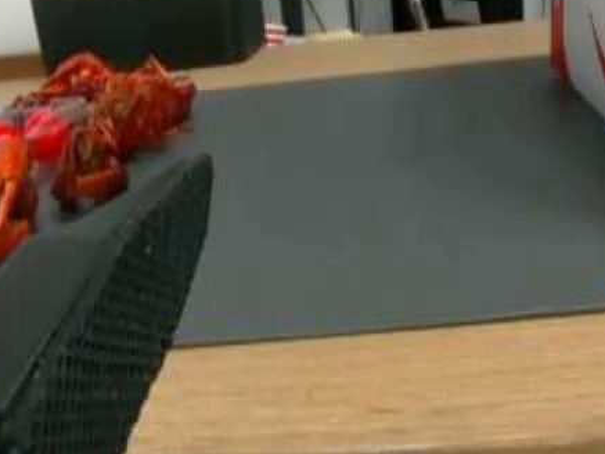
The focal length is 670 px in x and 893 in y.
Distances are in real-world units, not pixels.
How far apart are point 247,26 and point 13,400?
0.76 m

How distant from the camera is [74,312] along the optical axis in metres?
0.09

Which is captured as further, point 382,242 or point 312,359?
point 382,242

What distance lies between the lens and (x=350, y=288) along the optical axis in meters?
0.28

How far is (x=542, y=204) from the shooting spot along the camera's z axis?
1.019 ft

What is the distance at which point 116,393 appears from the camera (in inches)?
3.88

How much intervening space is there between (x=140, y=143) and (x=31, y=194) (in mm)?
116

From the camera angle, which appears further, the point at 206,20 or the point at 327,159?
the point at 206,20

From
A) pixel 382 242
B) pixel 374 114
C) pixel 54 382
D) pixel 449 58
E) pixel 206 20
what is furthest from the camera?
pixel 206 20

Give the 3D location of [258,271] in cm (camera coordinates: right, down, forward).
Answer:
(-1.8, 1.4, 31.0)

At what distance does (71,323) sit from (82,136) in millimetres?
384

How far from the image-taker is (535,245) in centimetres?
27.7

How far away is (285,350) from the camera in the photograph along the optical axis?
252 millimetres

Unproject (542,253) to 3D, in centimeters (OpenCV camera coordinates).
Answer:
(10.0, 0.9, 27.2)

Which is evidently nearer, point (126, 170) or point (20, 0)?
point (126, 170)

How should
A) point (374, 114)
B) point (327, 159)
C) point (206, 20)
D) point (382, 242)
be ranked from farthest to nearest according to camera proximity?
1. point (206, 20)
2. point (374, 114)
3. point (327, 159)
4. point (382, 242)

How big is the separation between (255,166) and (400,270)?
6.98 inches

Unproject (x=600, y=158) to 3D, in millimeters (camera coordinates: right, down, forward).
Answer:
(164, -28, 349)

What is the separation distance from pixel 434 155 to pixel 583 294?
0.17 meters

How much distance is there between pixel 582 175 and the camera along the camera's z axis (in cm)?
33.1

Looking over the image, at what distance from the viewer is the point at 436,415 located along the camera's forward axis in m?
0.20

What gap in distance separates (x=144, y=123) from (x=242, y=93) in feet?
0.51

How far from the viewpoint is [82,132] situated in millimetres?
459
